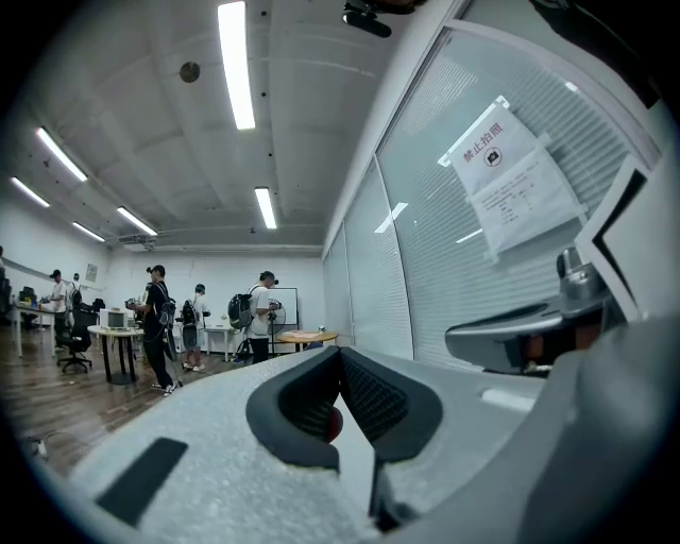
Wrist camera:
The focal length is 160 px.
Between the spot at <471, 284> and the spot at <372, 181>, the one lying at greater depth is the spot at <372, 181>.
From where the picture was taken, the spot at <340, 163> is about 2.55 metres away.
Comparing how far the spot at <276, 247> and the spot at <480, 187> are from the camera, the farther is the spot at <276, 247>.
Comparing the spot at <380, 125> and the spot at <325, 313>, the more distant object is the spot at <325, 313>.
The actual distance between the spot at <480, 187> and the spot at <471, 284> is close to 0.38 metres.
